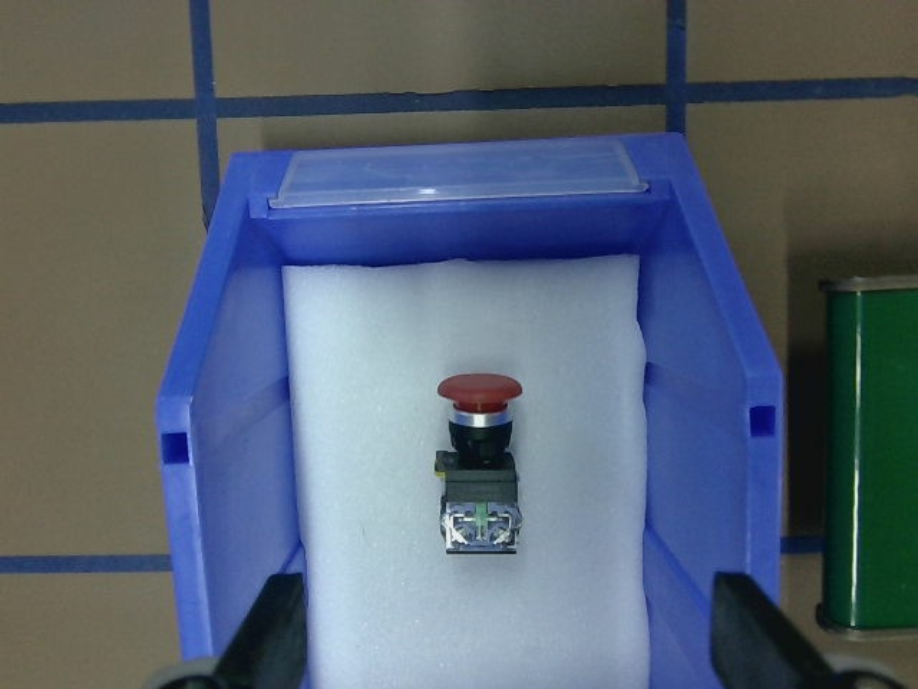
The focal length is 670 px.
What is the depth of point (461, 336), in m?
0.319
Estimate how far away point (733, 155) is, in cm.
34.1
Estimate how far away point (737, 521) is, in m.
0.226
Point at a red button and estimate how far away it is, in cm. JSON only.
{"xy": [476, 394], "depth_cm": 28.7}
